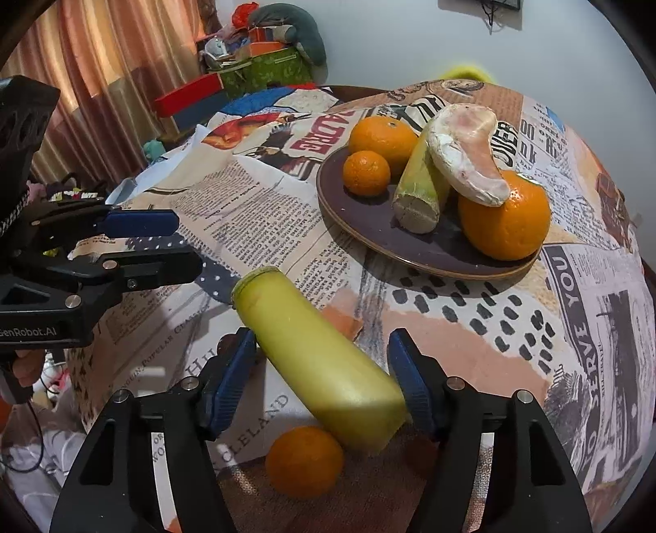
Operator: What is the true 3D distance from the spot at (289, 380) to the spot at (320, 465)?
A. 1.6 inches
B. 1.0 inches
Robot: A
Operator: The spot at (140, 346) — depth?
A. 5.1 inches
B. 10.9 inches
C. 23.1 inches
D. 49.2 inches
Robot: A
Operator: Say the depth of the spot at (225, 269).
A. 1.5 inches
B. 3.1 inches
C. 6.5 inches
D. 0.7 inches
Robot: C
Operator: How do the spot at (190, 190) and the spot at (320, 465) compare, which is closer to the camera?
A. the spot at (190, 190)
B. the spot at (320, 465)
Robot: B
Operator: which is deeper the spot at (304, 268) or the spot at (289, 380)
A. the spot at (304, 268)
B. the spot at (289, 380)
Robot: A
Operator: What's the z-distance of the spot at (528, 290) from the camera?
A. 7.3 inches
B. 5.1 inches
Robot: B
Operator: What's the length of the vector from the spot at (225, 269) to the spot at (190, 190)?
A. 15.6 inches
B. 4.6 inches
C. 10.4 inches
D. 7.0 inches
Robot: B
